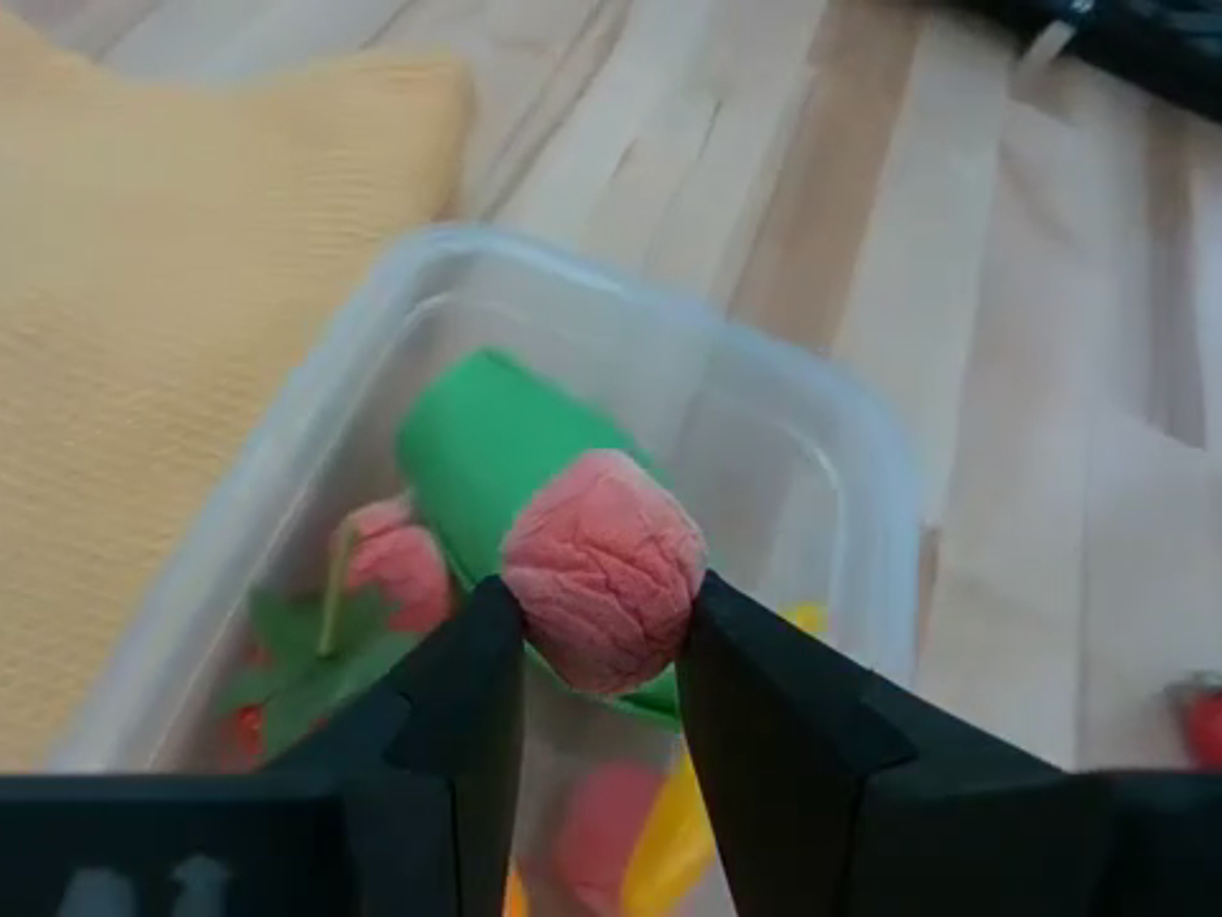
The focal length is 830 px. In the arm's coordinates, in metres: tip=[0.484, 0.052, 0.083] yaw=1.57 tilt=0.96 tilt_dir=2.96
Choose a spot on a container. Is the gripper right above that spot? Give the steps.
Container: at (775, 444)
Where the gripper would land: (596, 611)
Offset right in the image ≈ 0.062 m
Offset up in the image ≈ 0.067 m
Image right, in the arm's axes = (cos(yaw), sin(yaw)) = (cos(1.57), sin(1.57)) = (0.001, 1.000)
Image up, in the arm's axes = (-sin(yaw), cos(yaw)) = (-1.000, 0.001)
Move = offset right · image right + offset up · image up = 0.062 · (0.001, 1.000) + 0.067 · (-1.000, 0.001) = (-0.067, 0.062) m
New position = tip + move = (0.484, 0.052) + (-0.067, 0.062) = (0.417, 0.114) m
Length of the move = √((-0.067)² + 0.062²) = 0.091 m
Lined up (within 0.02 m)? 0.091 ≥ 0.02, so no
